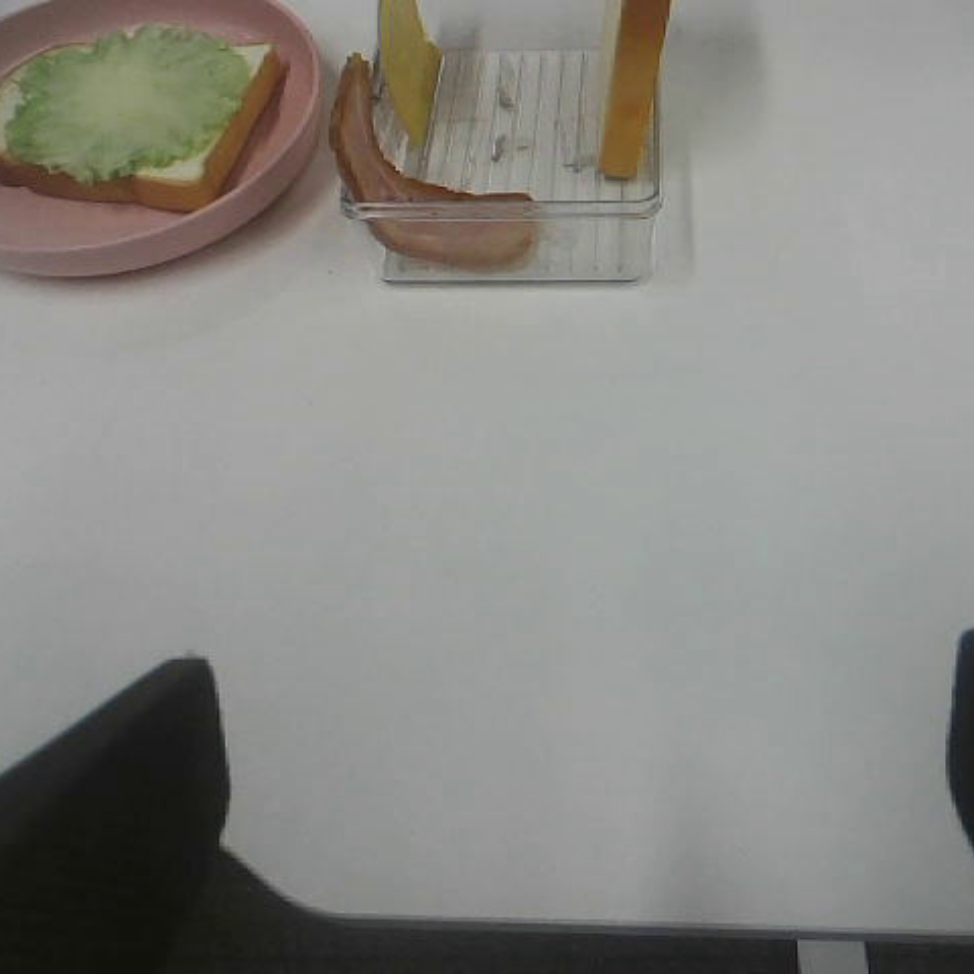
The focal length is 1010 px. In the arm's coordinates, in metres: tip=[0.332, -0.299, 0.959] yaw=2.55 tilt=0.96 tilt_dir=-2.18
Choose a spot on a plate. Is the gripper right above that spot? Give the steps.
Plate: at (25, 232)
Going straight down, the gripper lands at: (542, 968)
Offset right in the picture: about -0.235 m
Offset up in the picture: about 0.303 m
Picture right, in the arm's axes = (cos(yaw), sin(yaw)) = (cos(2.55), sin(2.55)) = (-0.830, 0.558)
Picture up, in the arm's axes = (-sin(yaw), cos(yaw)) = (-0.558, -0.830)
Move = offset right * picture right + offset up * picture up = -0.235 * (-0.830, 0.558) + 0.303 * (-0.558, -0.830) = (0.026, -0.383) m
New position = tip + move = (0.332, -0.299) + (0.026, -0.383) = (0.358, -0.682) m
Distance to move = sqrt(0.026^2 + (-0.383)^2) = 0.384 m
Lined up (within 0.02 m)? 0.384 >= 0.02, so no
